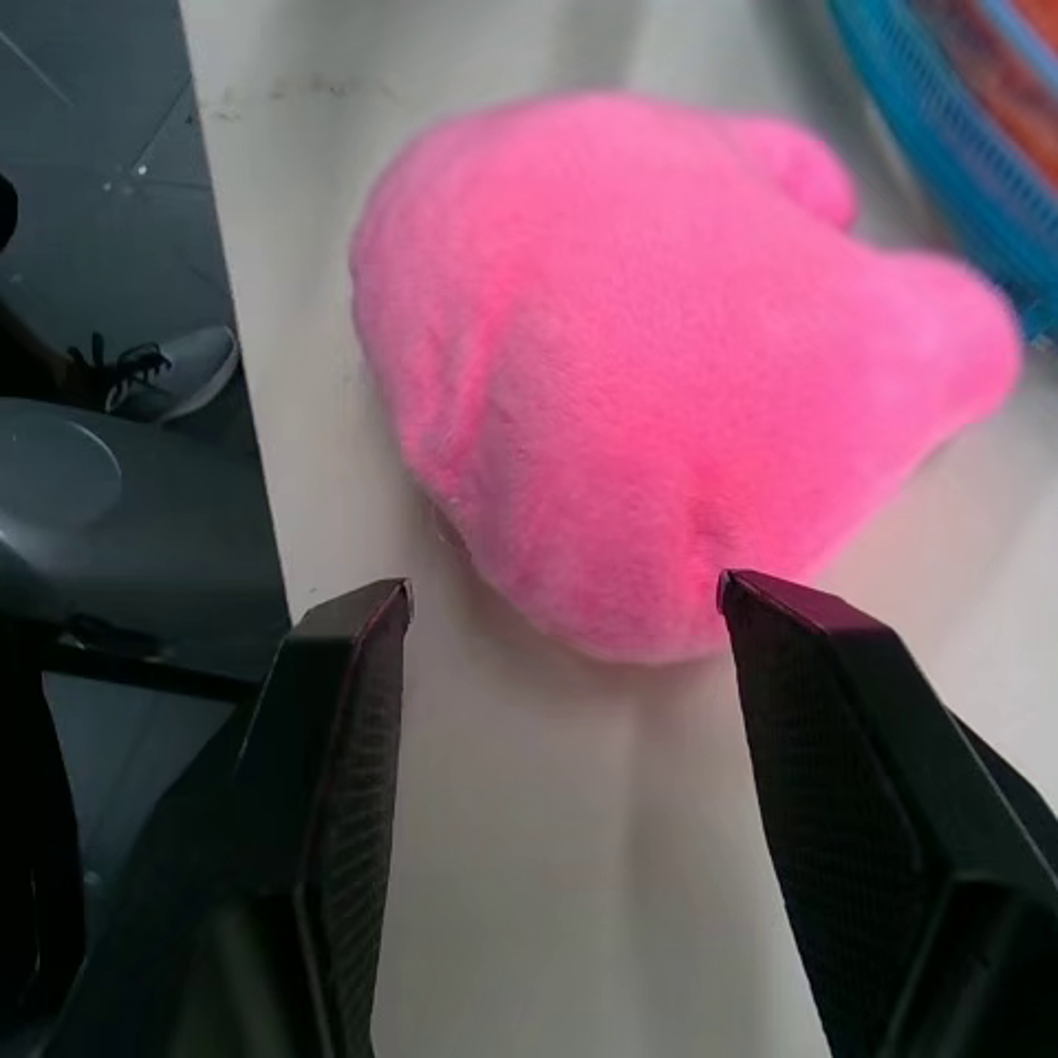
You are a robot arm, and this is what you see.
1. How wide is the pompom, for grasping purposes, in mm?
79 millimetres.
